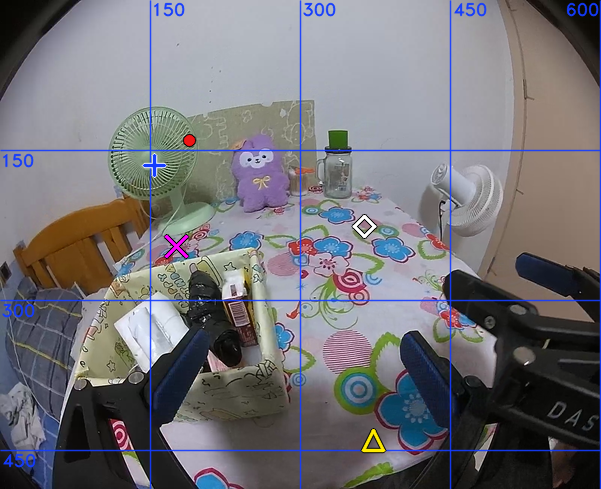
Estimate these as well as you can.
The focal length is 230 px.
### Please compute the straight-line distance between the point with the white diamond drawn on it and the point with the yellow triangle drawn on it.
Looks like 40.5 centimetres.

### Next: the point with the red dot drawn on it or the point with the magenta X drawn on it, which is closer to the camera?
The point with the red dot drawn on it is in front.

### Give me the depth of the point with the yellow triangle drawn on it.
16.1 centimetres.

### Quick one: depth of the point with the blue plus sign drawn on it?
The point with the blue plus sign drawn on it sits about 38.3 centimetres away.

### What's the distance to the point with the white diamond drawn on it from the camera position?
Roughly 47.9 centimetres from the viewpoint.

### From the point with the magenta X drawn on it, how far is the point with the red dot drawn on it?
Around 24.2 centimetres.

